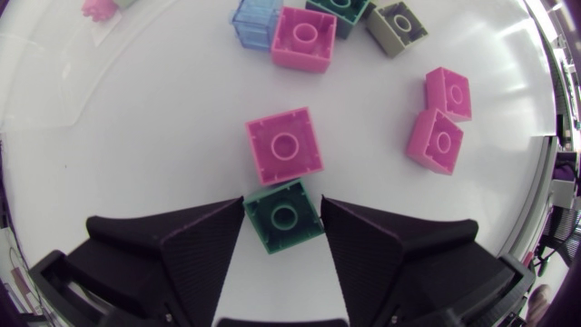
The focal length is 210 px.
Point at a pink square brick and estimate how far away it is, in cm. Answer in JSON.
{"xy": [281, 133], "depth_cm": 10.2}
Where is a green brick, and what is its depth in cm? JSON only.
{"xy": [281, 213], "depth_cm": 10.3}
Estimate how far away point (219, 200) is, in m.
0.12
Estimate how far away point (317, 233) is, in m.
0.10
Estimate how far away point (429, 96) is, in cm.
11.1
